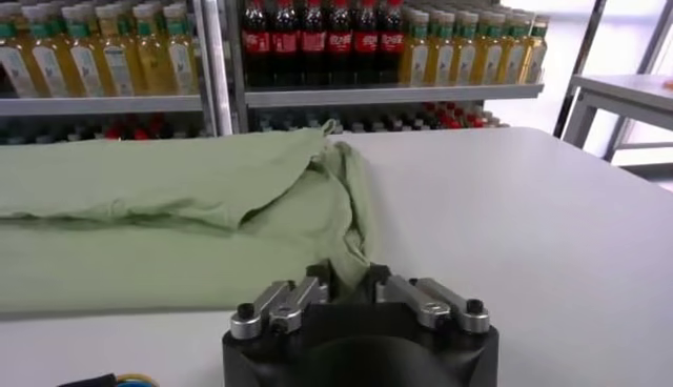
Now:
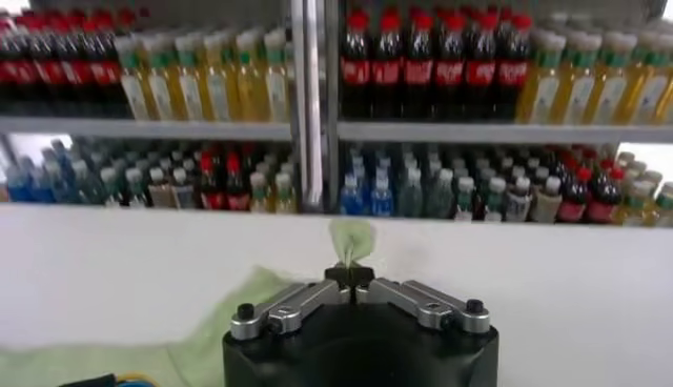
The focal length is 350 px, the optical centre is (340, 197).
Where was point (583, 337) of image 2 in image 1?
[426, 179]
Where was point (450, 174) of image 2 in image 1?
[351, 133]
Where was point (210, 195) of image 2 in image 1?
hidden
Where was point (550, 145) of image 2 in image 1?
[429, 105]
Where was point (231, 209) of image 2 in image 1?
hidden
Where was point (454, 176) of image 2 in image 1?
hidden
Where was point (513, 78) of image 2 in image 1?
[393, 46]
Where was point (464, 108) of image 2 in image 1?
[356, 75]
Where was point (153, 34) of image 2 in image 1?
[32, 4]
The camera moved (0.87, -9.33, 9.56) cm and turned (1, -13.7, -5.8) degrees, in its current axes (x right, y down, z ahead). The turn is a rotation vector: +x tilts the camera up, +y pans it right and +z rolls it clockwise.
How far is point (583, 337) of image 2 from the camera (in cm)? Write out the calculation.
Match in image 1: (426, 179)
Lens distortion: small
Without the rotation = (426, 179) rotated by (-1, 13.7, 5.8) degrees = (523, 198)
Shift in y = 198 − 337 = -139 px
Pixels from centre = 198 − 197 = 1 px
Depth = (focal length × move down − pixels from centre × move ahead) ÷ shift = (350 × (-9.33) − 1 × 9.56) ÷ (-139) = (-3265.5 − 9.56) ÷ (-139) = -3275.06 ÷ (-139) = 23.6 cm
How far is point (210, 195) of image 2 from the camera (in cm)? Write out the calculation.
Match in image 1: hidden, so can't triangulate
Estimated depth ≈ 96.6 cm
